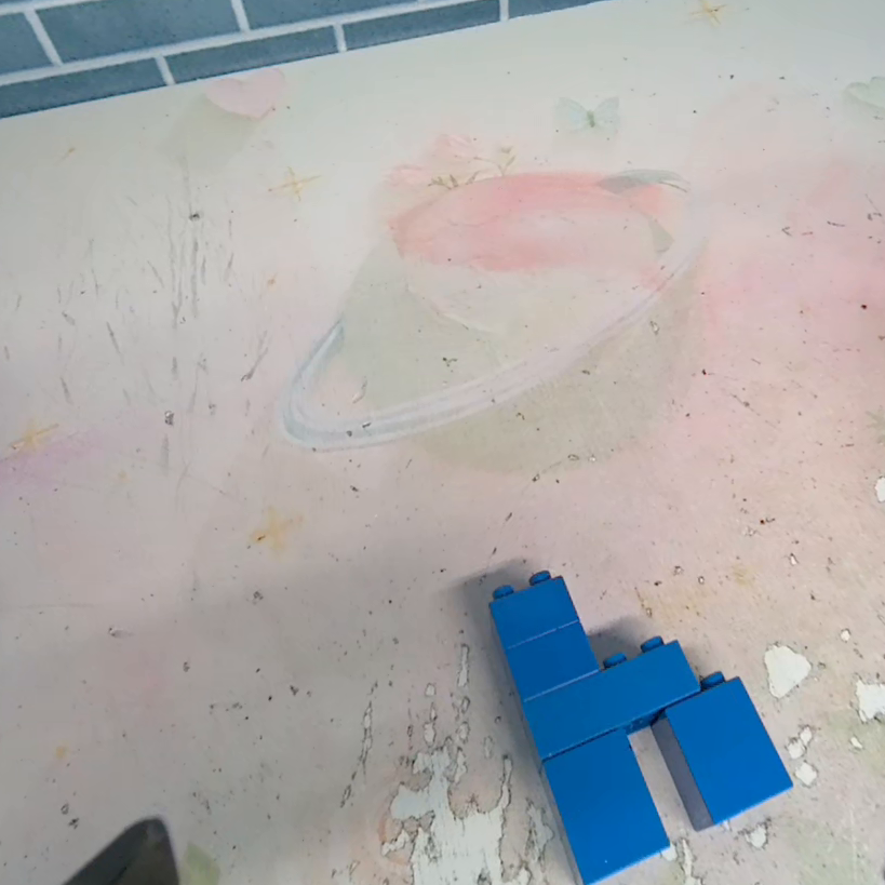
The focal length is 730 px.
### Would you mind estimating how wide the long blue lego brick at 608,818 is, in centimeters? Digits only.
3.2

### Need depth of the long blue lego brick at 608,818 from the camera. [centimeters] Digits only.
24.8

